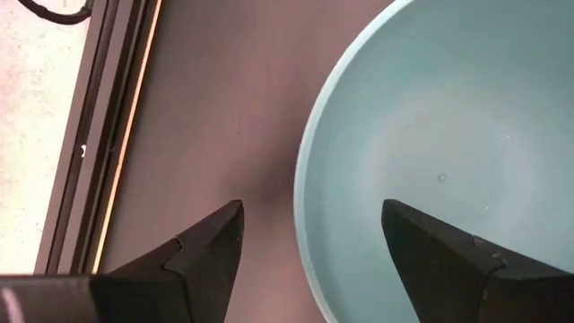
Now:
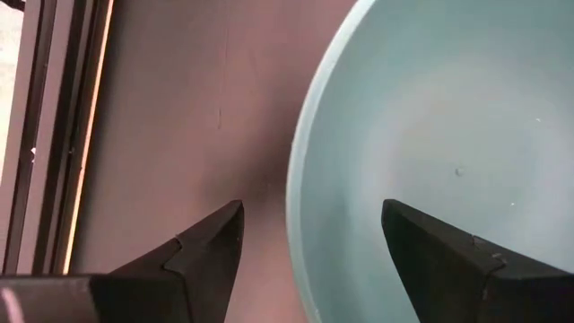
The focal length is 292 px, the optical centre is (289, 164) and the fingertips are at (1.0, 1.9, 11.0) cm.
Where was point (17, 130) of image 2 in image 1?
[73, 129]
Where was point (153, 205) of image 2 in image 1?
[178, 200]
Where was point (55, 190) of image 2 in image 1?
[97, 182]
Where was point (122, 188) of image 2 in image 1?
[152, 184]
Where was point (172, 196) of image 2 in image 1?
[194, 192]
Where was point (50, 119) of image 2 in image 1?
[100, 121]
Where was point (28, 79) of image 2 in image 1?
[85, 88]
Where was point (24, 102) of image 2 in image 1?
[81, 106]
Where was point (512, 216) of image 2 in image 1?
[488, 219]
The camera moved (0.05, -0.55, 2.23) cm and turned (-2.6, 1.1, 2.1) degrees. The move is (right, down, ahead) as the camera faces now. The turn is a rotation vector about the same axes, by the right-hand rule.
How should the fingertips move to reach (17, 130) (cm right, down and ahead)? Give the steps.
In image 1: (73, 129)
Lens distortion: small
Corrected for the turn = (73, 129) rotated by (2.6, -1.1, -2.1) degrees = (61, 123)
Shift in x = 61 - 17 = 44 px
Pixels from centre = 61 - 289 = -228 px
Depth = (focal length * move right - pixels from centre * move ahead) / shift = (292 * 0.05 - (-228) * 2.23) / 44 = (14.6 - (-508.44)) / 44 = 523.04 / 44 = 11.9 cm
Right of the camera ~ -11.3 cm
Down from the camera ~ -1.4 cm
Offset = (right, down, depth) - fingertips = (-11.3, -1.4, 11.9) - (1.0, 1.9, 11.0) = (-12.3, -3.3, 0.9) cm
Between the fingers? no
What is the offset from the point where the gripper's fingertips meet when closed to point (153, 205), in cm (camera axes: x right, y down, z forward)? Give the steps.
In image 1: (178, 200)
Lens distortion: small
Corrected for the turn = (178, 200) rotated by (2.6, -1.1, -2.1) degrees = (173, 191)
Shift in x = 173 - 153 = 20 px
Pixels from centre = 173 - 289 = -116 px
Depth = (focal length * move right - pixels from centre * move ahead) / shift = (292 * 0.05 - (-116) * 2.23) / 20 = (14.6 - (-258.68)) / 20 = 273.28 / 20 = 13.7 cm
Right of the camera = (x - centre x) * depth / focal length = (153 - 289) * 13.7 / 292 = -6.4 cm
Down from the camera = (y - centre y) * depth / focal length = (205 - 164) * 13.7 / 292 = 1.9 cm
Offset = (right, down, depth) - fingertips = (-6.4, 1.9, 13.7) - (1.0, 1.9, 11.0) = (-7.4, 0.0, 2.7) cm
Between the fingers? no
